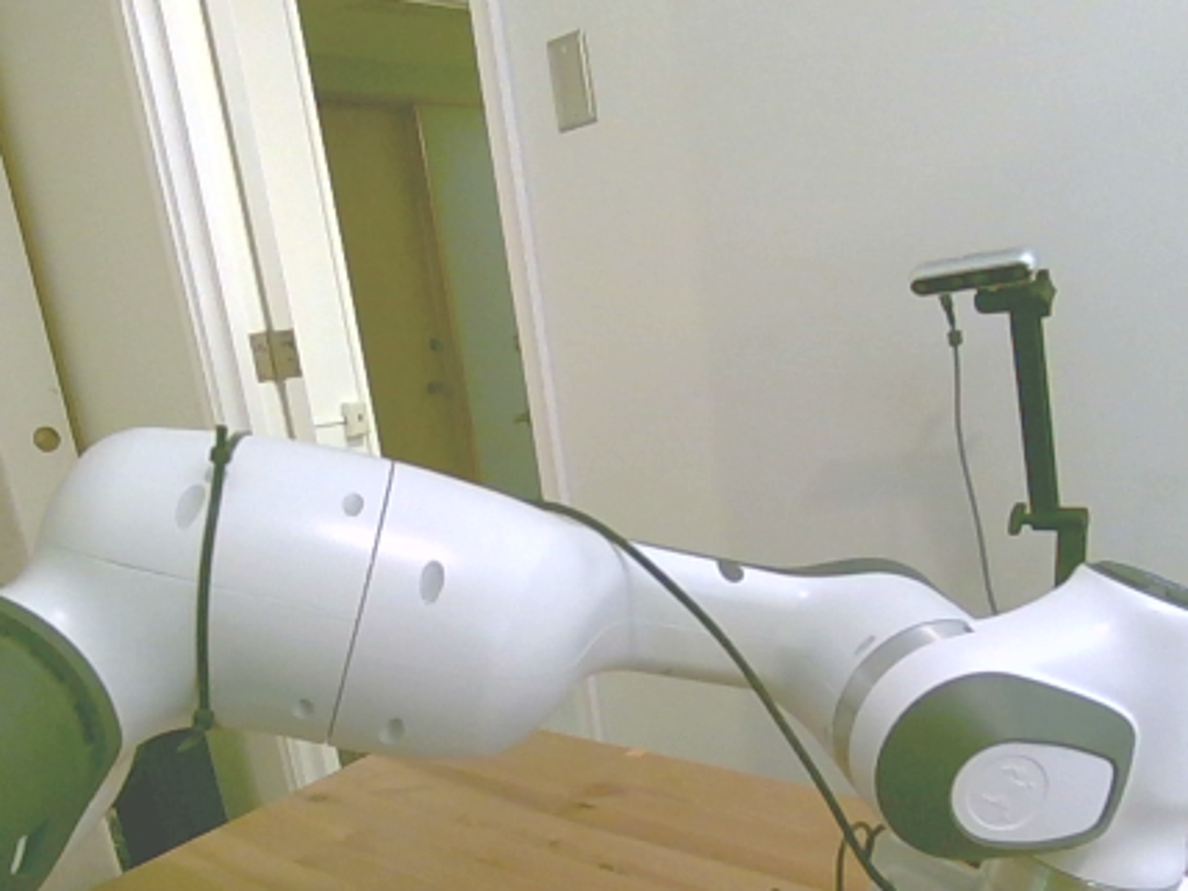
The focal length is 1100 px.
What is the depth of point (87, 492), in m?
0.353
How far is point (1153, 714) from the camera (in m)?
0.454
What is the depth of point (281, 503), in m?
0.363
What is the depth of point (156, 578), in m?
0.350
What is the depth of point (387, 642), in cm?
36.1
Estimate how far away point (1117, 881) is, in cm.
47.7
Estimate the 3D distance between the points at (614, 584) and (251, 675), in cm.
16.4
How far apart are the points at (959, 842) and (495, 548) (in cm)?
22.2
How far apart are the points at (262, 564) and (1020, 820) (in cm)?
30.5
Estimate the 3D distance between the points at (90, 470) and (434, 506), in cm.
11.1
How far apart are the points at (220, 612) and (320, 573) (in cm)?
3.4
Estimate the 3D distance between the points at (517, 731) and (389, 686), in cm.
5.8
